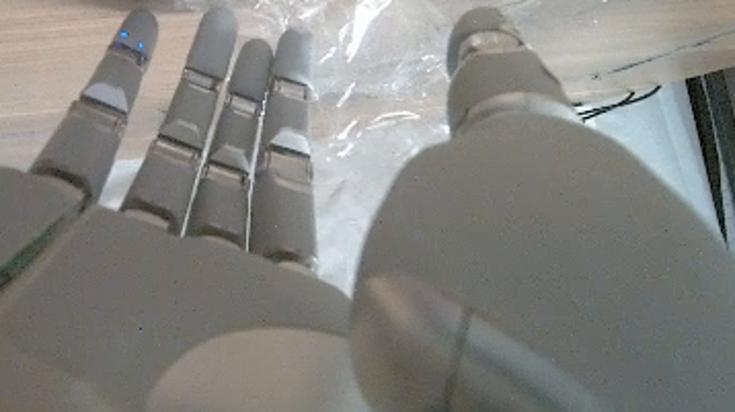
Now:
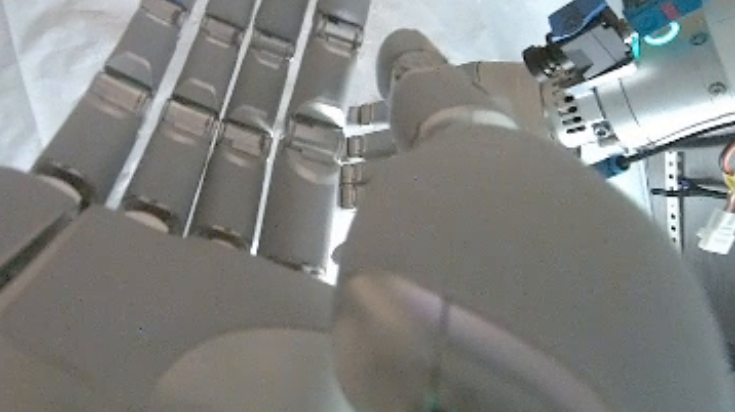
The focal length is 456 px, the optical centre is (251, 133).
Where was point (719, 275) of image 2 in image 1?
out of view
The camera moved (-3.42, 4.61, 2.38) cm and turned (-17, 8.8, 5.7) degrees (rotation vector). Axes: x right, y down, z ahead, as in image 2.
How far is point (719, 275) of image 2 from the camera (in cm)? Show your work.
Same point in image 1: out of view, so can't triangulate
Depth by eye ≈ 170.8 cm
